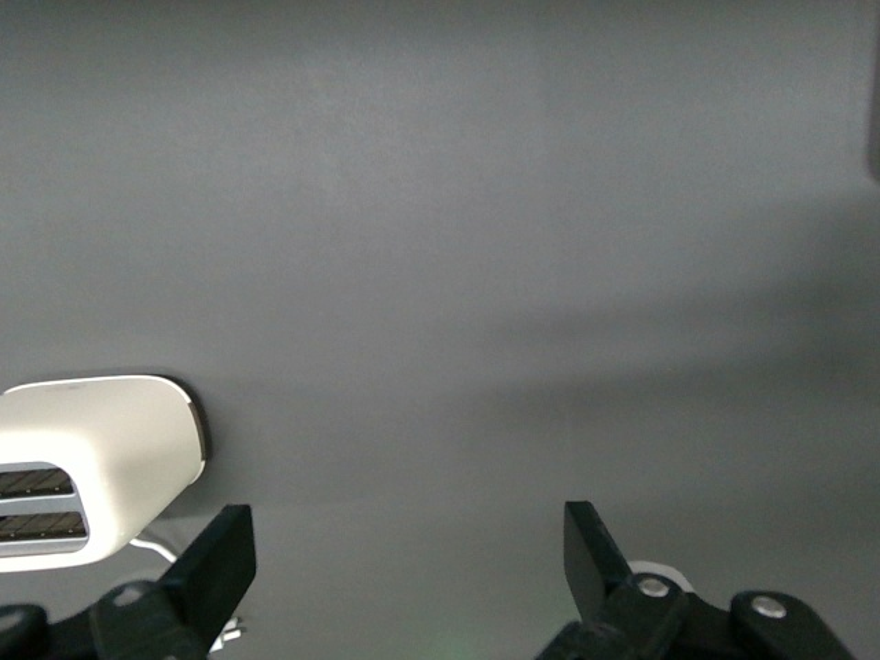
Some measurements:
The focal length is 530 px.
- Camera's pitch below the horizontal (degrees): 76 deg
